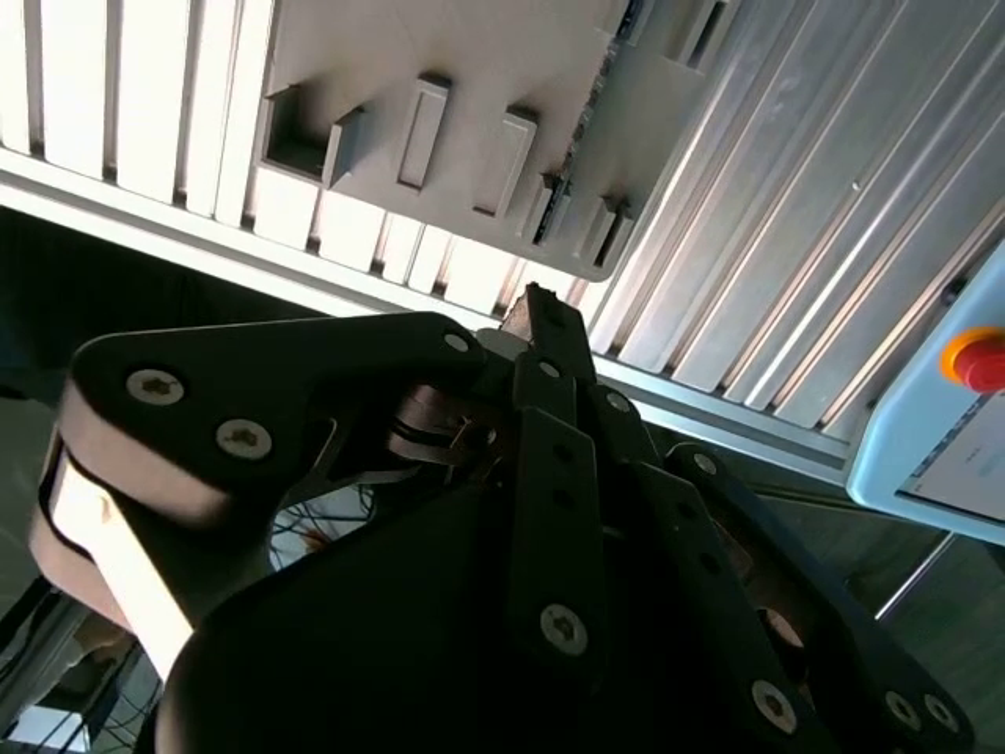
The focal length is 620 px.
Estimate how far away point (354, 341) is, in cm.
10.3
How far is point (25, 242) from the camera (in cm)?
128.1
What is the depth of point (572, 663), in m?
0.064
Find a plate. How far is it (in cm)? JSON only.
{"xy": [471, 65], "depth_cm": 31.0}
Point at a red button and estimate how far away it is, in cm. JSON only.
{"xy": [977, 358], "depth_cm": 34.0}
